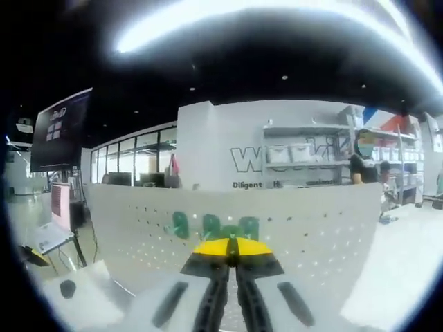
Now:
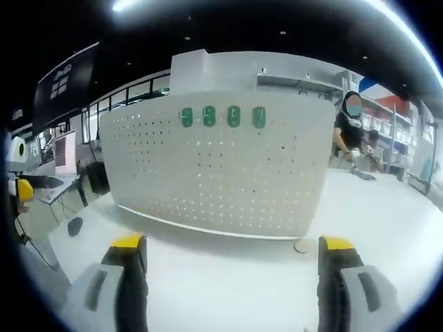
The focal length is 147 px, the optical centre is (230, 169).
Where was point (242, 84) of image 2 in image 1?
[249, 137]
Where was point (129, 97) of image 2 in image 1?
[138, 145]
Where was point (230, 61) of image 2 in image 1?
[236, 113]
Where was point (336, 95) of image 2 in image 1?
[343, 135]
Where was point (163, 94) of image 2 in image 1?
[171, 146]
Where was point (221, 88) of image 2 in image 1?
[228, 142]
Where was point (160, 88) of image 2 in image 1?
[168, 140]
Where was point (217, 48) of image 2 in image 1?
[222, 98]
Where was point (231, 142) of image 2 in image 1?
hidden
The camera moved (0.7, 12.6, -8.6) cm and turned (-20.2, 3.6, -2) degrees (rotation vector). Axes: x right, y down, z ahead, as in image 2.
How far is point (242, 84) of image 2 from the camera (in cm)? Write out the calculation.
In image 1: (249, 137)
Lens distortion: too large to triangulate
Depth ≈ 244.3 cm
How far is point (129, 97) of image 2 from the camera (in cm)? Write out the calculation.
In image 1: (138, 145)
Lens distortion: too large to triangulate
Depth ≈ 334.9 cm
